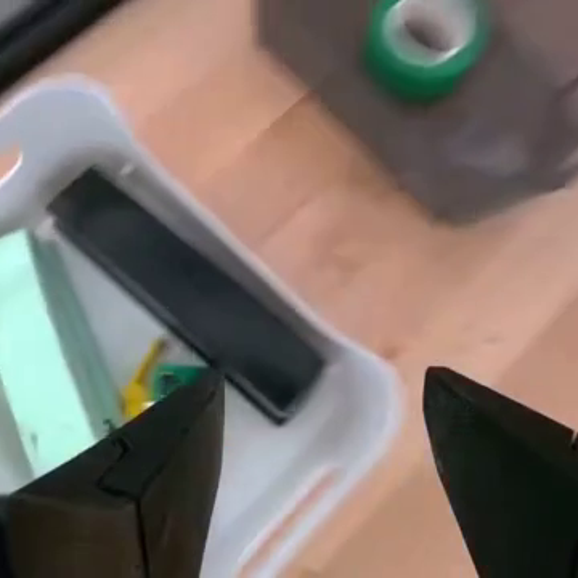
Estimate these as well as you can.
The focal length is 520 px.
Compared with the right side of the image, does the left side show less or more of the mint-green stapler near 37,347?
more
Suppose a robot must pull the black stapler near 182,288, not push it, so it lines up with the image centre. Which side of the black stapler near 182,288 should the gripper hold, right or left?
right
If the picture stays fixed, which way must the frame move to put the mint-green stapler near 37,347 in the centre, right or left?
left
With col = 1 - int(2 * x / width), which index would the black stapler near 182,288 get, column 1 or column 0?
column 1
